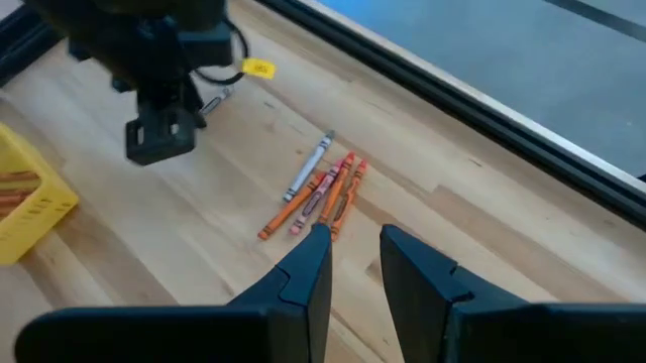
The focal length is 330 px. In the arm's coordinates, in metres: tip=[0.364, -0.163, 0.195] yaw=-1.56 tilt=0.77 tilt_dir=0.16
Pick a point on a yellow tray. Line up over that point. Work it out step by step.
Yellow tray: at (30, 220)
Where the gripper would land: (373, 288)
Error right in the image ≈ -0.328 m
Error up in the image ≈ 0.063 m
Image right, in the arm's axes = (cos(yaw), sin(yaw)) = (cos(-1.56), sin(-1.56)) = (0.011, -1.000)
Image up, in the arm's axes = (-sin(yaw), cos(yaw)) = (1.000, 0.011)
Move = error right × image right + error up × image up = -0.328 × (0.011, -1.000) + 0.063 × (1.000, 0.011) = (0.059, 0.329) m
Goal = tip + move = (0.364, -0.163) + (0.059, 0.329) = (0.423, 0.166) m
Length of the move = √(0.059² + 0.329²) = 0.334 m
Lined up to begin with (within 0.02 m)? 0.334 ≥ 0.02, so no
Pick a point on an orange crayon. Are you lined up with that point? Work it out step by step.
Orange crayon: at (304, 195)
Where the gripper would land: (373, 288)
Error right in the image ≈ -0.064 m
Error up in the image ≈ 0.090 m
Image right, in the arm's axes = (cos(yaw), sin(yaw)) = (cos(-1.56), sin(-1.56)) = (0.011, -1.000)
Image up, in the arm's axes = (-sin(yaw), cos(yaw)) = (1.000, 0.011)
Move = error right × image right + error up × image up = -0.064 × (0.011, -1.000) + 0.090 × (1.000, 0.011) = (0.089, 0.065) m
Goal = tip + move = (0.364, -0.163) + (0.089, 0.065) = (0.453, -0.098) m
Length of the move = √(0.089² + 0.065²) = 0.110 m
Lined up (within 0.02 m)? 0.110 ≥ 0.02, so no
